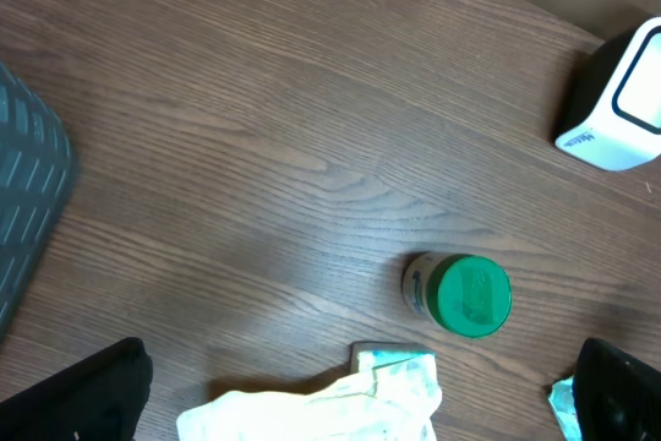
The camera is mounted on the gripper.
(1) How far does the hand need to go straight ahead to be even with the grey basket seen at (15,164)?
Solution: The grey basket seen at (15,164): 149mm.
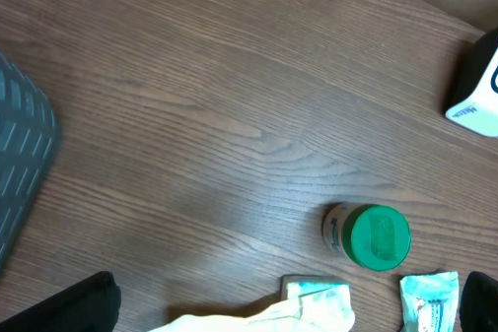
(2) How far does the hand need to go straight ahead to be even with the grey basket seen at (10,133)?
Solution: The grey basket seen at (10,133): 148mm.
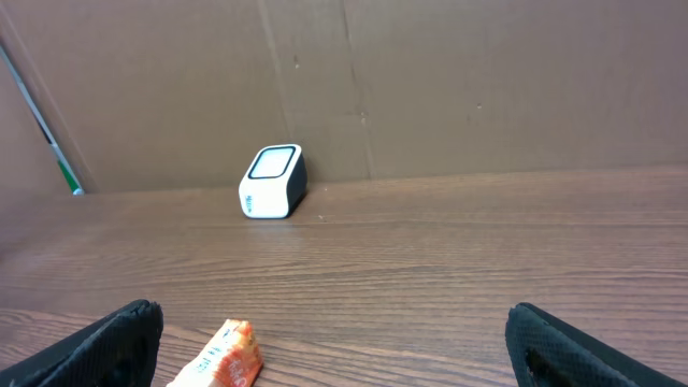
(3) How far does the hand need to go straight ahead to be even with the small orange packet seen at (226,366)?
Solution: The small orange packet seen at (226,366): 115mm.
